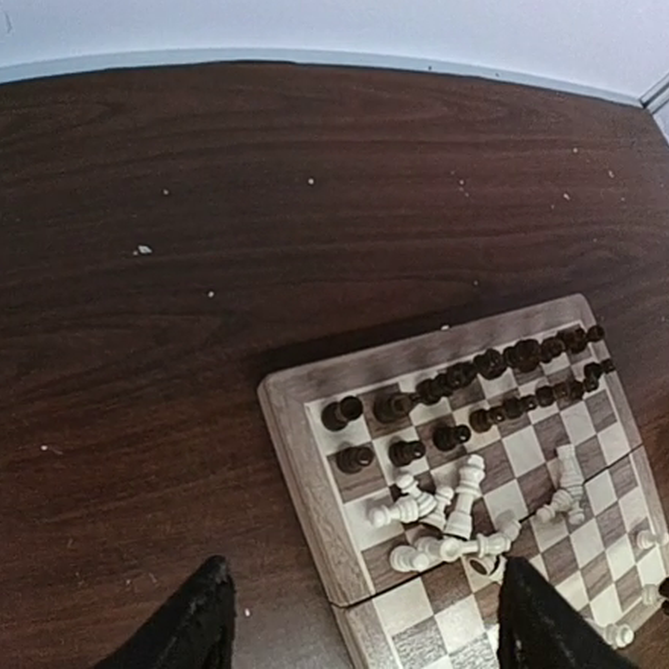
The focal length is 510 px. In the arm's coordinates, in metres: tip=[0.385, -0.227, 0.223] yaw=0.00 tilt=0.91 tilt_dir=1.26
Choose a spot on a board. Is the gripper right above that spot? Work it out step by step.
Board: at (351, 551)
Spot straight below the gripper: (236, 548)
Error right in the picture ~ 0.063 m
Error up in the picture ~ 0.001 m
Picture right, in the arm's axes = (cos(yaw), sin(yaw)) = (cos(0.00), sin(0.00)) = (1.000, 0.000)
Picture up, in the arm's axes = (-sin(yaw), cos(yaw)) = (0.000, 1.000)
Move = error right * picture right + error up * picture up = 0.063 * (1.000, 0.000) + 0.001 * (0.000, 1.000) = (0.063, 0.001) m
Goal = tip + move = (0.385, -0.227) + (0.063, 0.001) = (0.448, -0.226) m
Length of the move = sqrt(0.063**2 + 0.001**2) = 0.063 m
Lined up (within 0.02 m)? 0.063 >= 0.02, so no
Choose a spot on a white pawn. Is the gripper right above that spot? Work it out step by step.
White pawn: at (405, 510)
Spot straight below the gripper: (236, 548)
Error right in the picture ~ 0.091 m
Error up in the picture ~ 0.025 m
Picture right, in the arm's axes = (cos(yaw), sin(yaw)) = (cos(0.00), sin(0.00)) = (1.000, 0.000)
Picture up, in the arm's axes = (-sin(yaw), cos(yaw)) = (0.000, 1.000)
Move = error right * picture right + error up * picture up = 0.091 * (1.000, 0.000) + 0.025 * (0.000, 1.000) = (0.091, 0.025) m
Goal = tip + move = (0.385, -0.227) + (0.091, 0.025) = (0.476, -0.202) m
Length of the move = sqrt(0.091**2 + 0.025**2) = 0.094 m
Lined up (within 0.02 m)? 0.094 >= 0.02, so no
